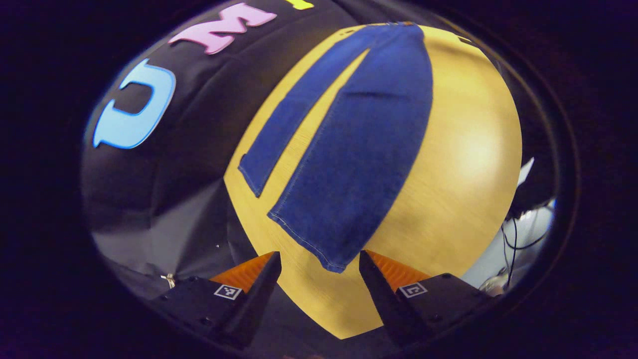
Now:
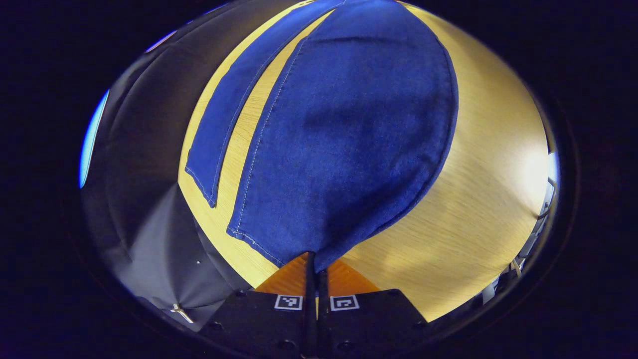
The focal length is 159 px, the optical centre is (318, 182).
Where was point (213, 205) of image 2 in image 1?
[257, 196]
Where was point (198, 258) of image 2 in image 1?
[219, 243]
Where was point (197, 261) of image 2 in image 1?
[217, 245]
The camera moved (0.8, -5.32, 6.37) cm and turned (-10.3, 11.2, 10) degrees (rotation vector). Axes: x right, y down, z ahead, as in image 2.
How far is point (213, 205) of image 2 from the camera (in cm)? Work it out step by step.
Match in image 1: (257, 196)
Lens distortion: too large to triangulate
Depth ≈ 26.2 cm
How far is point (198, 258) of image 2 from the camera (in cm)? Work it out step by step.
Match in image 1: (219, 243)
Lens distortion: too large to triangulate
Depth ≈ 41.2 cm
